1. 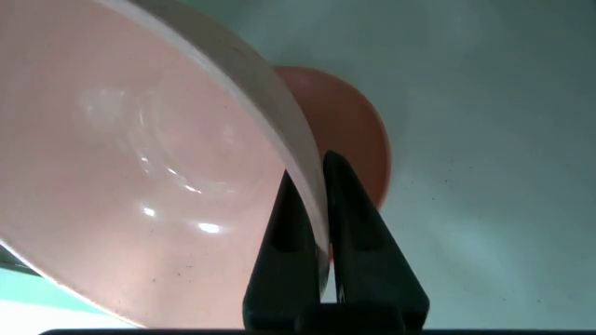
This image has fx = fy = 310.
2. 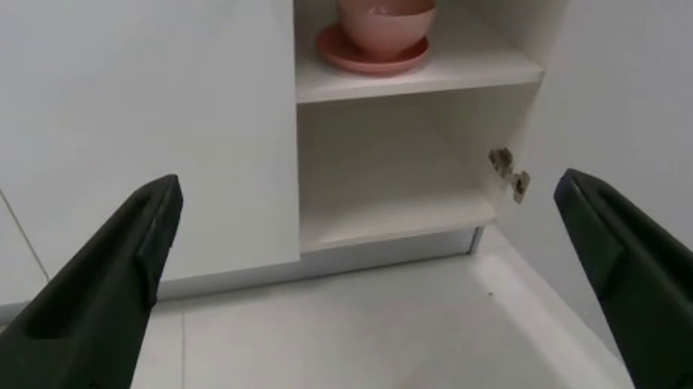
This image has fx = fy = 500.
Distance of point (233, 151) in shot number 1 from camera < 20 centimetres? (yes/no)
yes

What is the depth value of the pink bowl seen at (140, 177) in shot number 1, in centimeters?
around 15.5 centimetres

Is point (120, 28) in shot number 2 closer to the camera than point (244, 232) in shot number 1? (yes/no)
no

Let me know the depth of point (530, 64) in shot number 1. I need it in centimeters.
around 18.4 centimetres

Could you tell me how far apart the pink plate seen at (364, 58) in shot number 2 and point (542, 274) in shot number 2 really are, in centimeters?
around 44.6 centimetres

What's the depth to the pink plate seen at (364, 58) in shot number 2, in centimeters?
around 70.6 centimetres

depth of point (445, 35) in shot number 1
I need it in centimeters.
around 21.0 centimetres

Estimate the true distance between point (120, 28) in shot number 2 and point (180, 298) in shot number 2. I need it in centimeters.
around 48.9 centimetres

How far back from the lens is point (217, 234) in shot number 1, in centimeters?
around 15.6 centimetres

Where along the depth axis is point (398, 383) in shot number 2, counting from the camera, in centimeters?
around 76.2 centimetres

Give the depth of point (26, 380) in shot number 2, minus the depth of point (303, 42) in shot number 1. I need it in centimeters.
-18.1 centimetres

